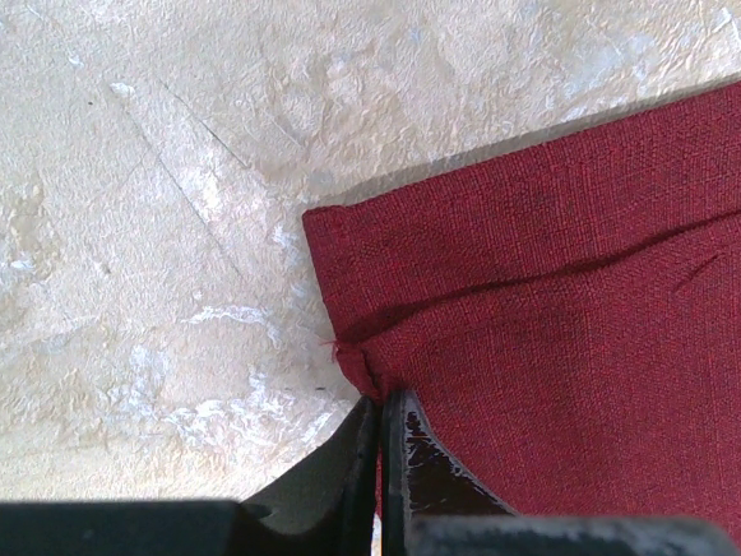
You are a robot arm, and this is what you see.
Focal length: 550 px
the cloth at (648, 299) left-right offset: 6.8 cm right
